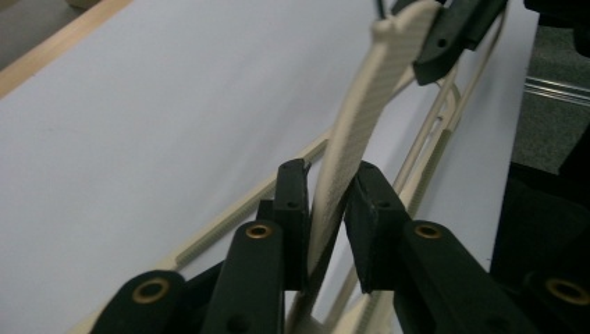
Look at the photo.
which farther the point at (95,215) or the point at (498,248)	The point at (498,248).
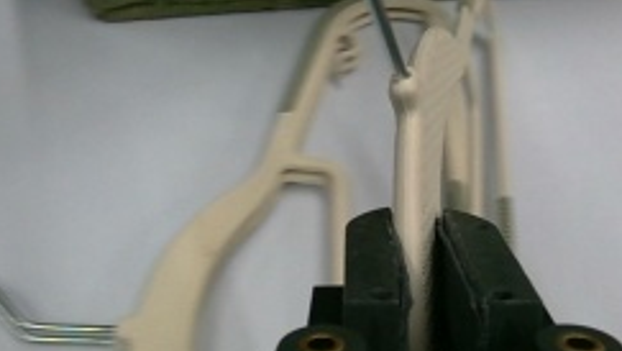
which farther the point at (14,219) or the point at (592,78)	The point at (592,78).
